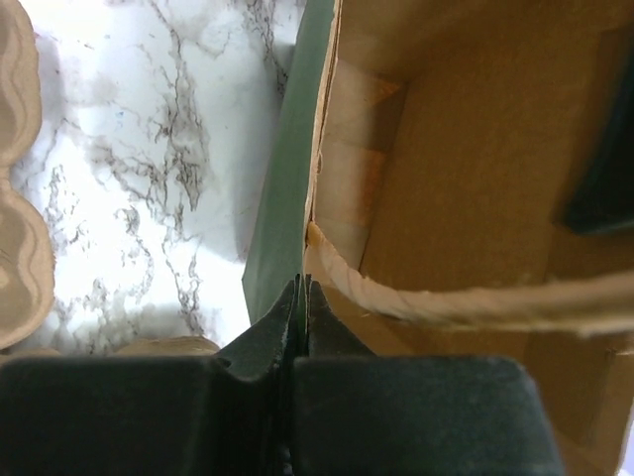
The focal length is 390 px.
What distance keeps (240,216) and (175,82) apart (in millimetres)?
123

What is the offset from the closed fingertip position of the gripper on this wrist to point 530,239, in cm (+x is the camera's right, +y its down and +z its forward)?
(10.3, -2.0, 2.9)

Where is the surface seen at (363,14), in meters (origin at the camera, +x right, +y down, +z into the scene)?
(0.030, -0.157, 0.268)

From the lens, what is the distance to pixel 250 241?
1.217 ft

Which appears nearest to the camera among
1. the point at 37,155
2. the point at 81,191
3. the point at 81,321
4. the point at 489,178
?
the point at 489,178

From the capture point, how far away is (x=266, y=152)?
35.4 centimetres

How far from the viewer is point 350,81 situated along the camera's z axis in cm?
33.8

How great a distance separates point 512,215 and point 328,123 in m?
0.196

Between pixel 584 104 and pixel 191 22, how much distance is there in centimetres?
26.5

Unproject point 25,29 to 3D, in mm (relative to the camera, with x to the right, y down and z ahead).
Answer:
(-156, -111, 204)

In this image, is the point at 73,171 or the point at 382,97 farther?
the point at 382,97

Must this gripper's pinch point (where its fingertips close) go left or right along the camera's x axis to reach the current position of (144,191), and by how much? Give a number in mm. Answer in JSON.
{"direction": "left", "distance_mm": 132}

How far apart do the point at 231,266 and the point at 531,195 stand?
0.265 m

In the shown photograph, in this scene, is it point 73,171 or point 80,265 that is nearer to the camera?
point 73,171

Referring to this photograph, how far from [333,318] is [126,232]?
0.255m

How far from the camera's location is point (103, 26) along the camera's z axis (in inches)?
10.13

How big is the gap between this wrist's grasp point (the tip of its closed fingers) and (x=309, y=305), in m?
0.033

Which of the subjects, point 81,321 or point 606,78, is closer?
point 606,78

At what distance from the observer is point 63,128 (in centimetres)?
26.2

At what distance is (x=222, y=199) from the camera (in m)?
0.343

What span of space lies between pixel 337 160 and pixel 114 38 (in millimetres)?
192

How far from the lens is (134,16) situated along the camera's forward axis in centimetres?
26.6

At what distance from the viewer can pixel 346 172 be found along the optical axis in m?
0.358

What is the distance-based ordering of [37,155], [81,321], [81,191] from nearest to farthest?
[37,155] → [81,191] → [81,321]

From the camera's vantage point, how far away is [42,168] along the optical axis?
0.261m

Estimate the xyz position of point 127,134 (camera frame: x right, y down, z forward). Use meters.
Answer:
(-0.142, -0.078, 0.285)

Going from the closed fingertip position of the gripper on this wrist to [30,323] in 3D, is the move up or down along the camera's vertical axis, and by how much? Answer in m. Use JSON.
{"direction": "down", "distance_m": 0.034}
